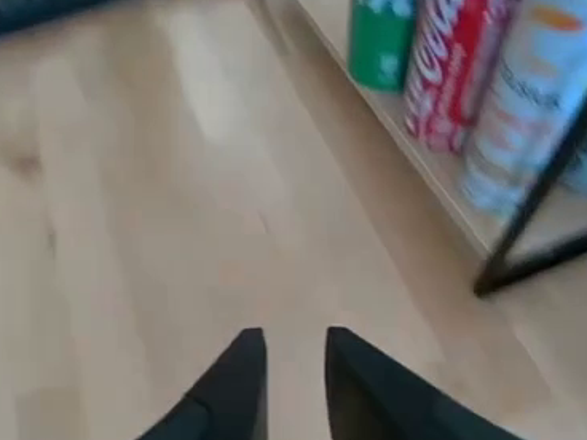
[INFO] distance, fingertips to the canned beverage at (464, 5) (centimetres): 24.4
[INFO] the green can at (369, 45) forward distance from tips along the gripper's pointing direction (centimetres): 29.4
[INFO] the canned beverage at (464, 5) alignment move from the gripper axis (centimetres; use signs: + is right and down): (10.4, -8.8)
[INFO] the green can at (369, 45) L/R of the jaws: right
